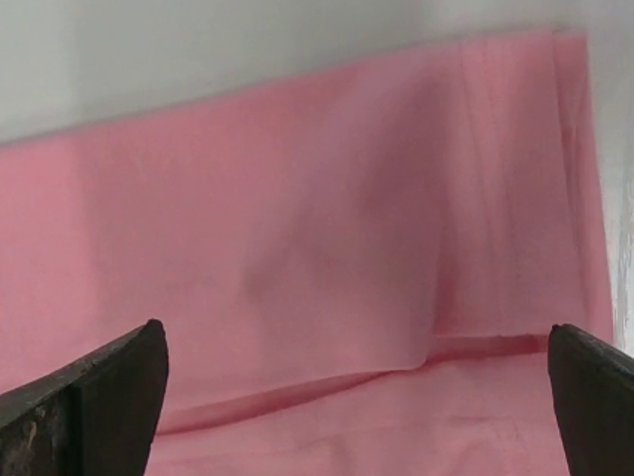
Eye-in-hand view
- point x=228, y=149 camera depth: 20 cm.
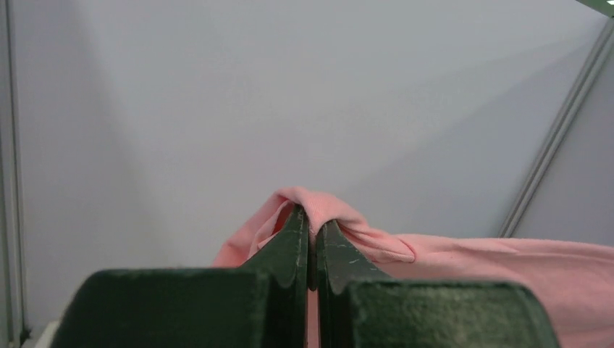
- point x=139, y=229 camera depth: 64 cm.
